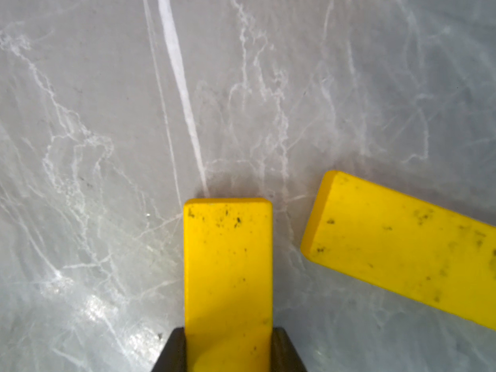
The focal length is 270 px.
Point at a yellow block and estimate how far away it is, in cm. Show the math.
Pixel: (383, 237)
Opposite edges: (437, 307), (469, 218)
Size in the image = √((469 − 437)² + (307 − 218)²) = 95 px
Real size ≈ 2.9 cm
Distance from the camera = focal length × real size / size in the image = 270 × 2.9 / 95 = 8.2 cm
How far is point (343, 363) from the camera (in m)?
0.10
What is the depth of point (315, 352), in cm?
10.3
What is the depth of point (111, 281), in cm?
10.6
